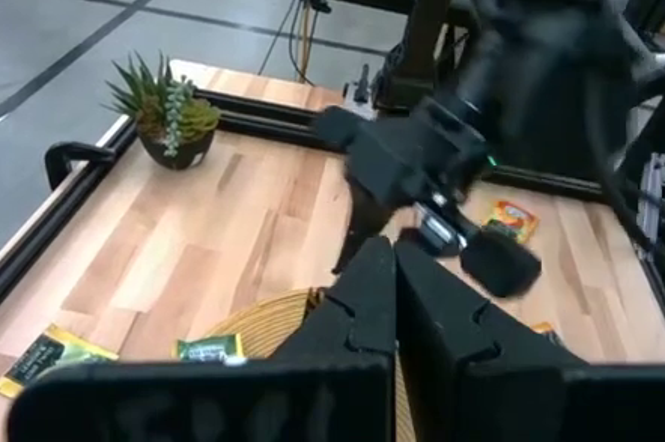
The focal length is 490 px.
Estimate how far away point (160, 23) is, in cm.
284.0
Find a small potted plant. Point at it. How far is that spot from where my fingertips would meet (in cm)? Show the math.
Where the fingertips would meet: at (398, 261), depth ≈ 11.0 cm
Small potted plant: at (176, 119), depth ≈ 61.5 cm
Ahead = object depth - fingertip depth = 61.5 - 11.0 = 50.5 cm
Right of the fingertips ≈ -23.3 cm
Down from the fingertips ≈ -9.0 cm
Total distance = sqrt(ahead^2 + right^2 + down^2) = sqrt(50.5^2 + (-23.3)^2 + (-9.0)^2) = 56.3 cm
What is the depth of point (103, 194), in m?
0.605
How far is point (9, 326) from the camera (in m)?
0.456
